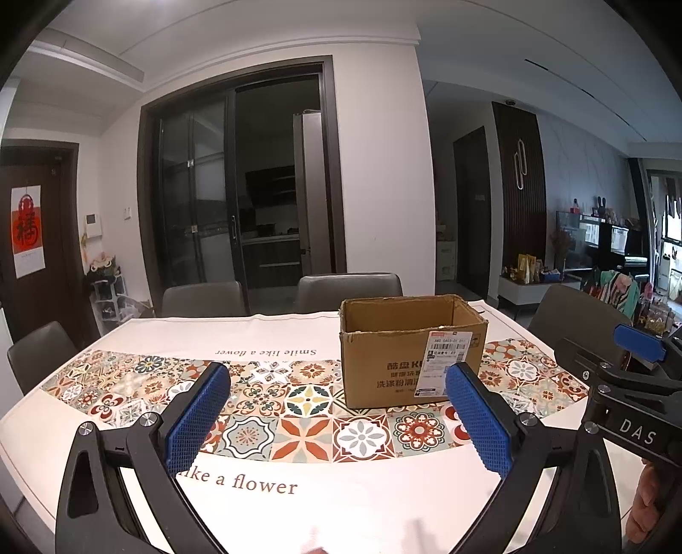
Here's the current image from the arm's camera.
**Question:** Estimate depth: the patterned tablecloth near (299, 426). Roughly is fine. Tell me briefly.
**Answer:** About 38cm.

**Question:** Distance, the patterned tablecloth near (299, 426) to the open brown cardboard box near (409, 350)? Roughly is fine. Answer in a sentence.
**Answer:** My estimate is 22cm.

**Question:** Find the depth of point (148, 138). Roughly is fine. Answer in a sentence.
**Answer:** I'd estimate 141cm.

